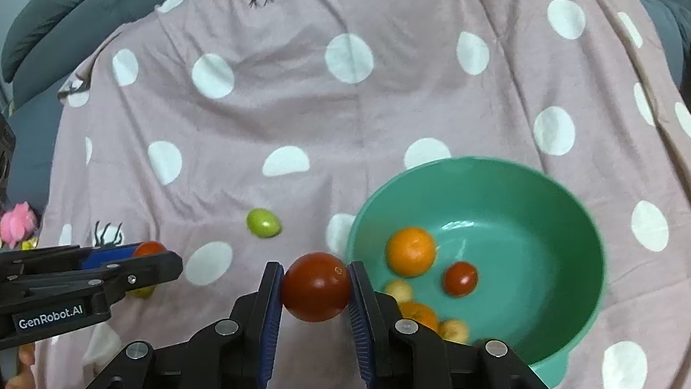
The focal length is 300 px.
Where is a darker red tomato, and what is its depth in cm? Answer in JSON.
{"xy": [314, 295], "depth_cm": 10.4}
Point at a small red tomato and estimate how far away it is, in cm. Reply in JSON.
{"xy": [461, 279], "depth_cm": 22.3}
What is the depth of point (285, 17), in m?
0.368
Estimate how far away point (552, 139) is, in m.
0.307
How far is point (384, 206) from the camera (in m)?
0.259
